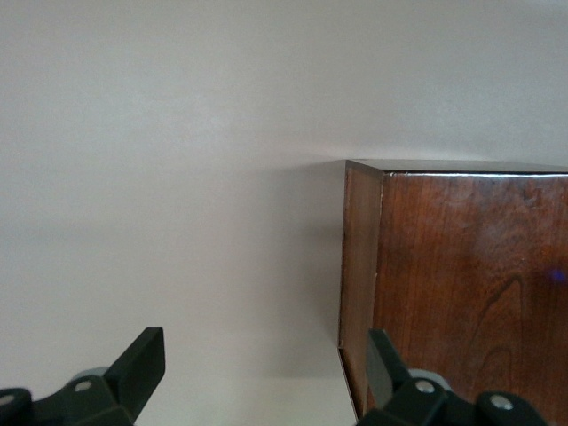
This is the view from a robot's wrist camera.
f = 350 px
Operator: How far must the end effector move forward until its tips are level with the wooden box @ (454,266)? No need to be exact. Use a full sentence.
Robot: The forward offset of the wooden box from the gripper's fingertips along the gripper's pointing direction is 21 cm.
Operator: The wooden box, relative to the gripper: left side or right side? Use a full sentence.
Robot: In this image, the wooden box sits on the gripper's right.
